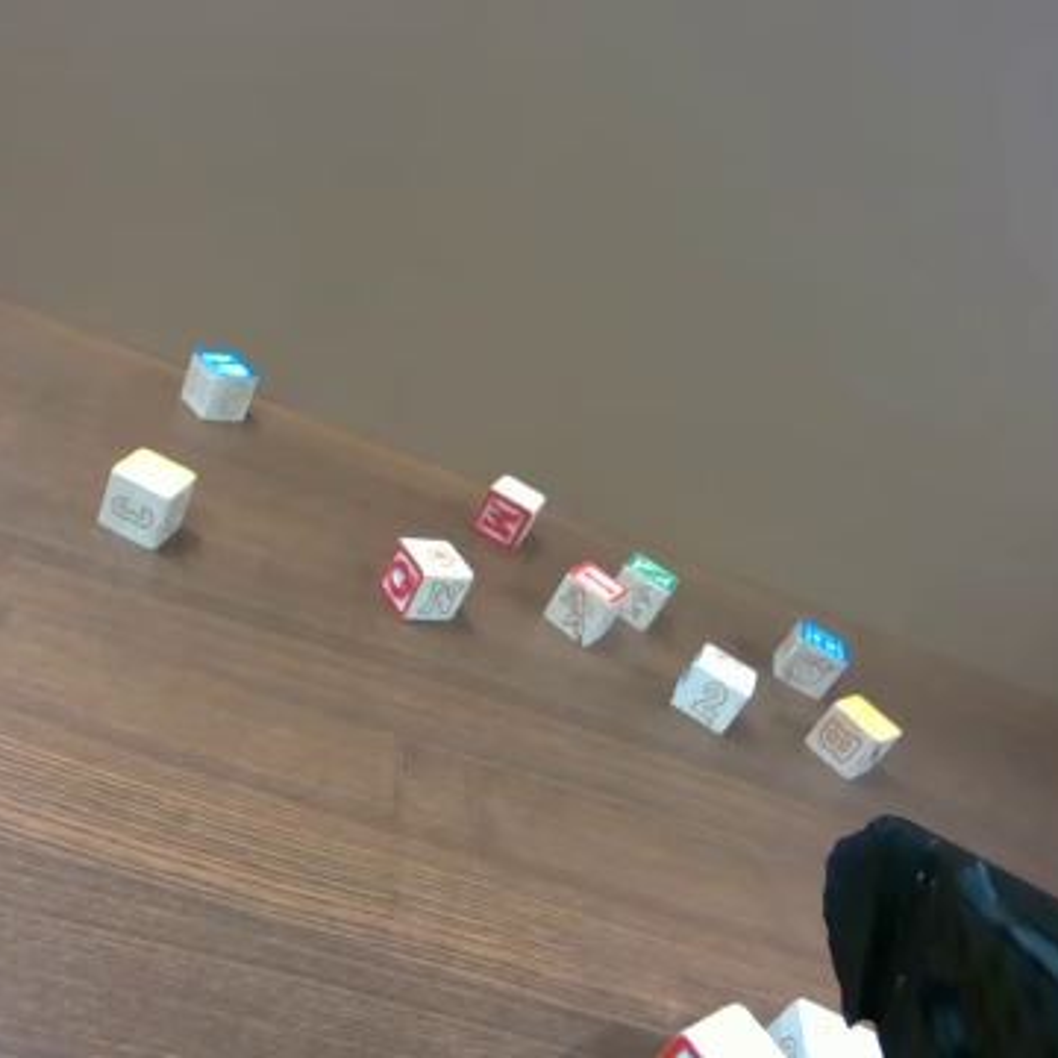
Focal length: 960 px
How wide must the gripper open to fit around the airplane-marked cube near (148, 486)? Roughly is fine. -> Approx. 0.04 metres
